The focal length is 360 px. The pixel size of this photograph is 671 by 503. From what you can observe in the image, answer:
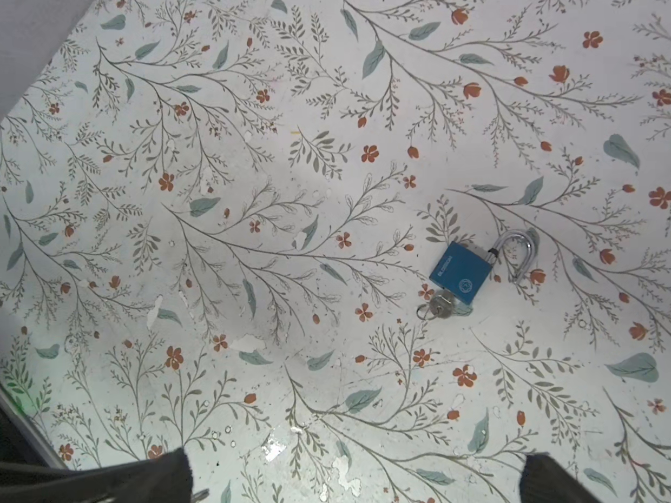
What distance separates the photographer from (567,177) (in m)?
0.291

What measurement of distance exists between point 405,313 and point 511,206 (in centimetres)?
12.2

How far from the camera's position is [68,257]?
0.391 meters

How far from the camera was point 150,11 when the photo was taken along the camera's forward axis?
0.441 meters

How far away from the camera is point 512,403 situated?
263mm

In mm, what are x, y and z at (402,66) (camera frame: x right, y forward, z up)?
(66, 350, 164)

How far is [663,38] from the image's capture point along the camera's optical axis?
297 mm

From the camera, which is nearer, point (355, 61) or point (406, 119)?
point (406, 119)

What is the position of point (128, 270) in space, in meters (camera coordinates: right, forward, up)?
(-0.201, 0.370, -0.018)

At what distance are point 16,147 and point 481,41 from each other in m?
0.512

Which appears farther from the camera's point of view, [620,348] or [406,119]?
[406,119]

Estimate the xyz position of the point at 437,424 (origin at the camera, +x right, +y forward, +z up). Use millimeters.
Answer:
(80, 273, -127)

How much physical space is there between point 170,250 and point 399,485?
28.4cm

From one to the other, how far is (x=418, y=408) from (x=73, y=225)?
0.385 metres

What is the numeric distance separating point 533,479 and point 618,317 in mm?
240

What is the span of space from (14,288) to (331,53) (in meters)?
0.397

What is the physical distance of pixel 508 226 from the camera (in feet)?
0.963

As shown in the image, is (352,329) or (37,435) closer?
(352,329)

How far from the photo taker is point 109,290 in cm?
37.0

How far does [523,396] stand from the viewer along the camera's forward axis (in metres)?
0.263

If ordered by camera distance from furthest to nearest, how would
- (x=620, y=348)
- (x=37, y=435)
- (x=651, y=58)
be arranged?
(x=37, y=435)
(x=651, y=58)
(x=620, y=348)

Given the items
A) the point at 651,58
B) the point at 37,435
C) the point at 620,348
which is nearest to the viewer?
the point at 620,348

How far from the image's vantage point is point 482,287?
11.32 inches
